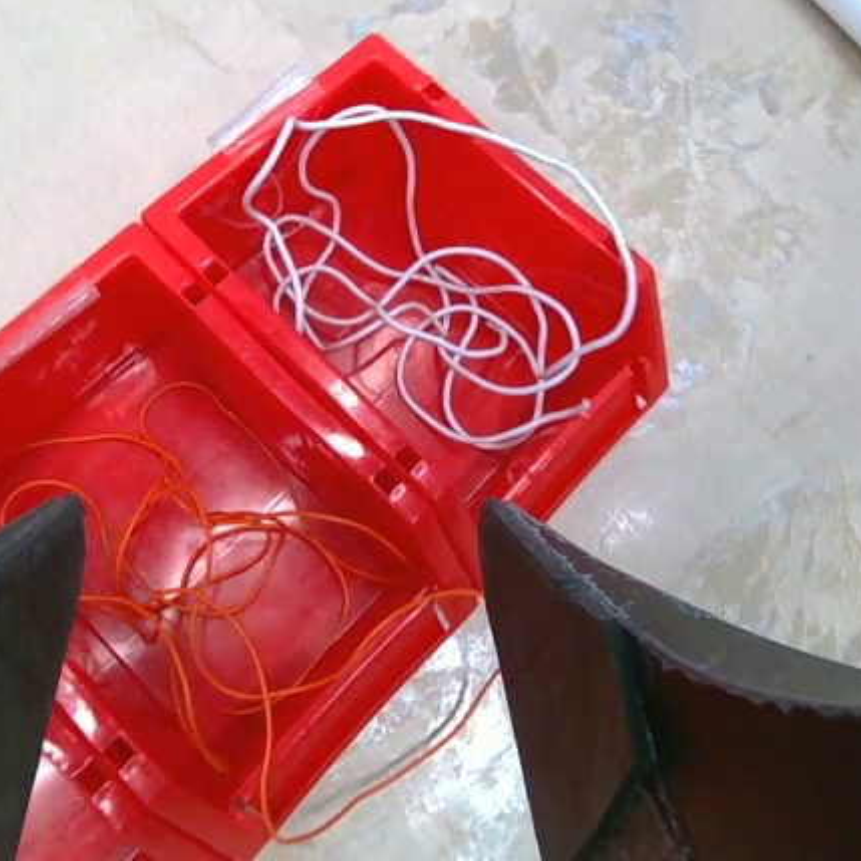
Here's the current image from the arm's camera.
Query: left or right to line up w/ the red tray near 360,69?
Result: right
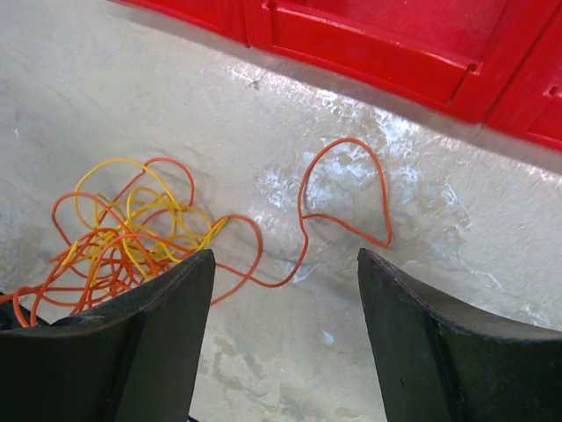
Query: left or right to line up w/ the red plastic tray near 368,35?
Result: right
